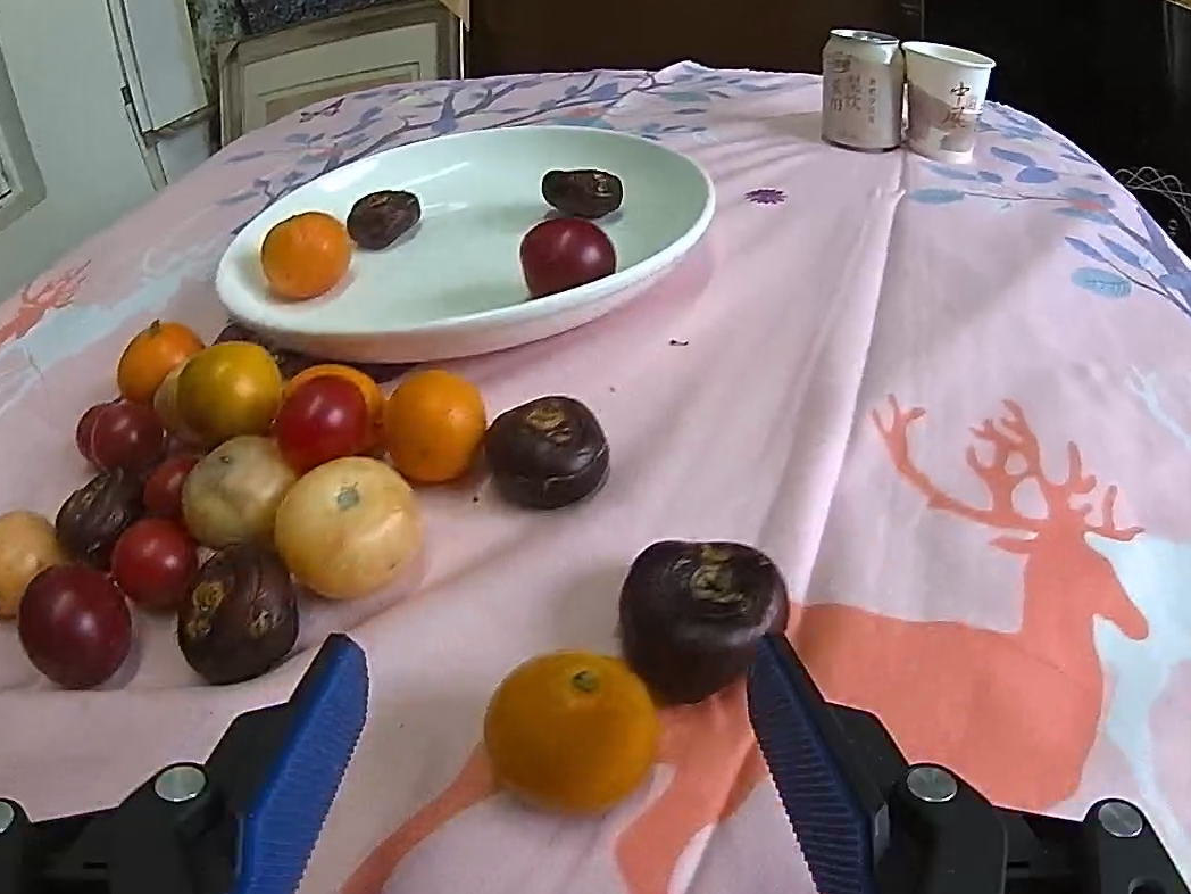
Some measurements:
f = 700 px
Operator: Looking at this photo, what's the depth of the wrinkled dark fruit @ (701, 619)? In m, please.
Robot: 0.16 meters
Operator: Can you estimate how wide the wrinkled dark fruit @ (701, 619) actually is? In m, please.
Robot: 0.04 meters
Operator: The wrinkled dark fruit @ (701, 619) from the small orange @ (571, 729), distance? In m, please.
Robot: 0.05 meters
